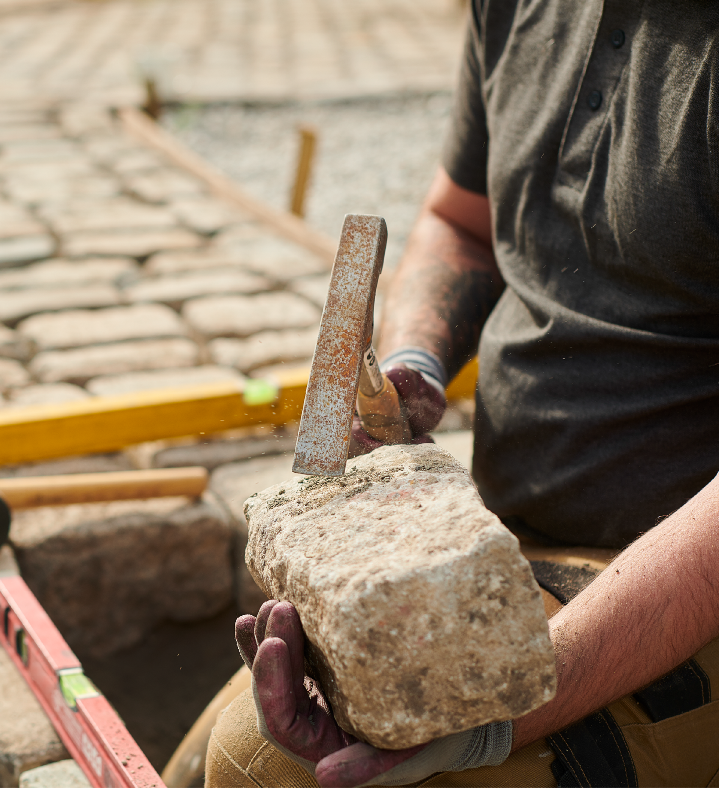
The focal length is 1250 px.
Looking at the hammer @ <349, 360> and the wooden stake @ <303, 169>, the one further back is the wooden stake.
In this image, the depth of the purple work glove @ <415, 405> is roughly 104 centimetres.
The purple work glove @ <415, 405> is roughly 9 centimetres across.
